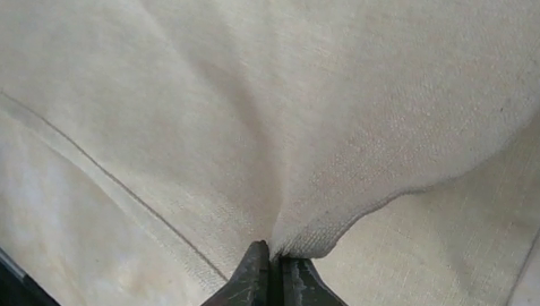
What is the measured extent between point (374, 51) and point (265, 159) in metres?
0.07

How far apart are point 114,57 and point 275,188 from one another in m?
0.14

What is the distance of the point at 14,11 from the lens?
37.1cm

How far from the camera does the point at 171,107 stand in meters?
0.27

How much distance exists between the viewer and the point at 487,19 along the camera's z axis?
0.573 ft

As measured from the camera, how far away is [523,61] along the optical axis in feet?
0.54

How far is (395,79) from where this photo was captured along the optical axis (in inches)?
7.69

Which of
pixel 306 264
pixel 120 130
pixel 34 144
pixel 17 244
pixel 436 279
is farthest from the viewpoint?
pixel 17 244

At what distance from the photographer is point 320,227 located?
0.467 feet

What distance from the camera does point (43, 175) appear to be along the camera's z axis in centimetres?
38.9

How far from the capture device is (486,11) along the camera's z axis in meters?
0.17

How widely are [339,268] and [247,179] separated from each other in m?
0.06

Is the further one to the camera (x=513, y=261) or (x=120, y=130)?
(x=120, y=130)

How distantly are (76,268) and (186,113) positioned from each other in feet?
0.65

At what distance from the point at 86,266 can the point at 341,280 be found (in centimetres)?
23.4

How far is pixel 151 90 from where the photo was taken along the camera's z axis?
0.29 meters

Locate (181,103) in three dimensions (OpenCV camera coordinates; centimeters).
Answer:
(-4.8, -2.6, 27.0)

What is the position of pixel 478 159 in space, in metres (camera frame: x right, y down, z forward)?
(0.075, 0.002, 0.172)

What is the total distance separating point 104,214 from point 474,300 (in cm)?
25.2

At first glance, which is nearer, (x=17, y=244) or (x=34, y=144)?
(x=34, y=144)

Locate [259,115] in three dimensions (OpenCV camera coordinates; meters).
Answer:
(-0.005, -0.018, 0.238)

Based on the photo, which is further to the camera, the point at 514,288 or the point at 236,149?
the point at 236,149

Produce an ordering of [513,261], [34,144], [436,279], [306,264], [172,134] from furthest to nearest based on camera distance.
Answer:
[34,144]
[172,134]
[436,279]
[513,261]
[306,264]
